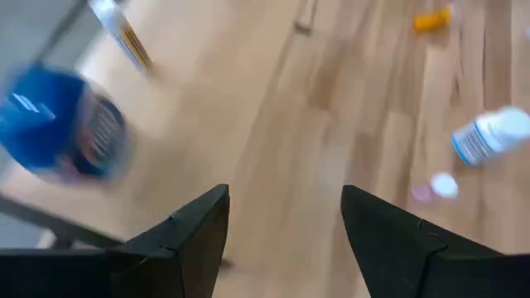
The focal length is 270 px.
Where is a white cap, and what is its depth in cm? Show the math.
Location: (444, 185)
Endpoints: (431, 185), (457, 185)
Size in pixels = 457 - 431 = 26 px
True size: about 2.9 cm
Depth = focal length * true size / size in pixels = 270 * 2.9 / 26 = 30.1 cm
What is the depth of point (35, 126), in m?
0.149
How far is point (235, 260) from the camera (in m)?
0.341
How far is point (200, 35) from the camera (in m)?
0.283
